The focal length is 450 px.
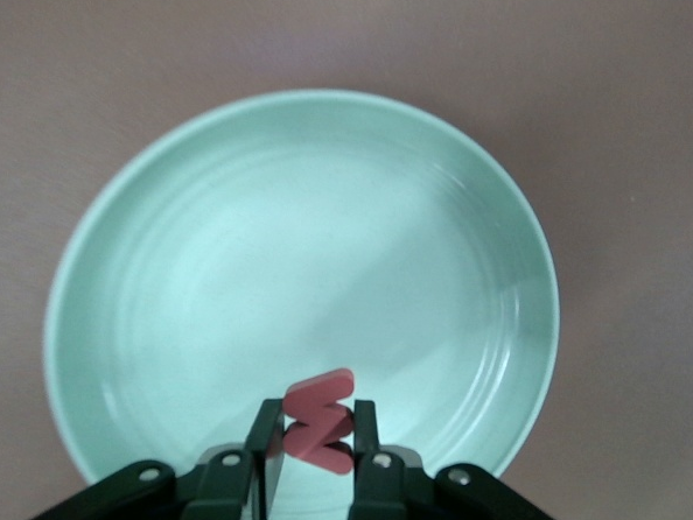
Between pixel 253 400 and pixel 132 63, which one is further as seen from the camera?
pixel 253 400

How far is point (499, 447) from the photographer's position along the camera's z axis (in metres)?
0.20

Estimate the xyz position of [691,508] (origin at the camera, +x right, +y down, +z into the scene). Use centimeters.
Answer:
(20.4, 14.8, 26.2)

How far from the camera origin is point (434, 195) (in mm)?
184

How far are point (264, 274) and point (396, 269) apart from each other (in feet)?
0.18

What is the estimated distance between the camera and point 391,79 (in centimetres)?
18.4

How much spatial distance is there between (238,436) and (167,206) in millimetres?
102

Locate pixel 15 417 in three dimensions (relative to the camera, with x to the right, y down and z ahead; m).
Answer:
(-0.134, 0.064, 0.182)

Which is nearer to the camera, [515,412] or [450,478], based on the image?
[450,478]

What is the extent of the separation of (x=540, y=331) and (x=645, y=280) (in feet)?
0.25

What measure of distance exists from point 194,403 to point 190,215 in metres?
0.08

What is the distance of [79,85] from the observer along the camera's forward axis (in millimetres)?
164

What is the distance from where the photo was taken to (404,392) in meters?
0.21

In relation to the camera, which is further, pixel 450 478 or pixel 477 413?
pixel 477 413

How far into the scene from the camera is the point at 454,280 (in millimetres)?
197

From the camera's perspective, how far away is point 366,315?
7.71 inches

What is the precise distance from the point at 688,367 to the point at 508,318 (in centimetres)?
12.7

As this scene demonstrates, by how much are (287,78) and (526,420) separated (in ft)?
0.58

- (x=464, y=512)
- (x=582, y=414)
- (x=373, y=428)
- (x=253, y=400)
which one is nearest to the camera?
(x=464, y=512)

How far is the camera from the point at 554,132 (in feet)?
0.66

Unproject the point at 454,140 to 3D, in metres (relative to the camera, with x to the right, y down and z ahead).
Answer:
(0.040, -0.044, 0.165)

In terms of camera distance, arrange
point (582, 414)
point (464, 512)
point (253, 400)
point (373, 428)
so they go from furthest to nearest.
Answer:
point (582, 414)
point (253, 400)
point (373, 428)
point (464, 512)

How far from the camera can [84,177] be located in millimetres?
170
